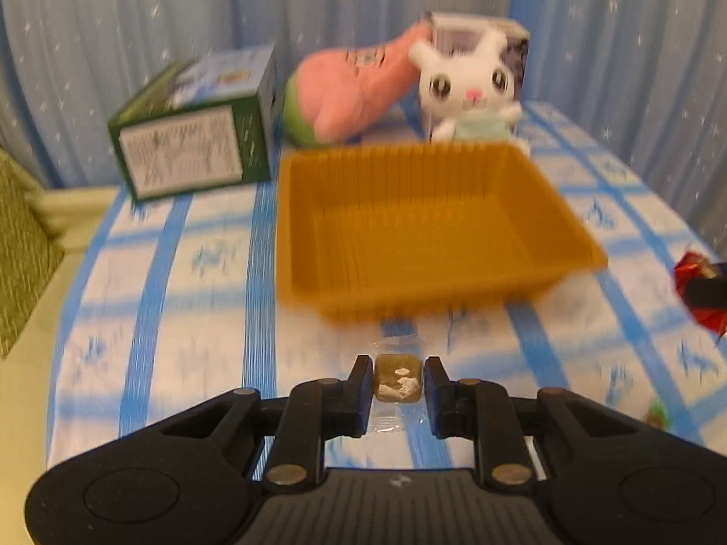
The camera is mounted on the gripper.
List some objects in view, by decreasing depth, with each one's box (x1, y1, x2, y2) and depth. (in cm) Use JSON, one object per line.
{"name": "pink plush toy", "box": [282, 22, 431, 146], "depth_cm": 45.3}
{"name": "white box", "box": [422, 12, 531, 140], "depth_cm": 43.3}
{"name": "white bunny plush toy", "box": [409, 28, 530, 155], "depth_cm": 42.1}
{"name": "orange plastic basket", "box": [276, 143, 607, 319], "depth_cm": 40.8}
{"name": "green box", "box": [108, 45, 281, 202], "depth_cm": 38.0}

